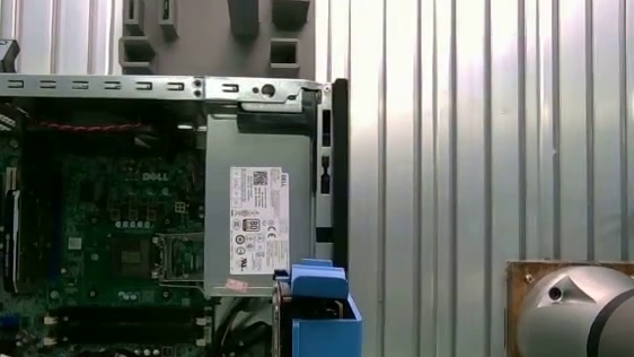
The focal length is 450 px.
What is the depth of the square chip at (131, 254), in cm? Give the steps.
Physical size ≈ 4.2 cm
Opposite edges: (131, 236), (131, 277)
Size in the image = 277 - 236 = 41 px
Depth = focal length · physical size / size in the image = 450 · 4.2 / 41 = 46.1 cm
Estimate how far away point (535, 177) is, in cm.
49.3
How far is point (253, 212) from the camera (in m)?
0.32
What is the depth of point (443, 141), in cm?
49.0
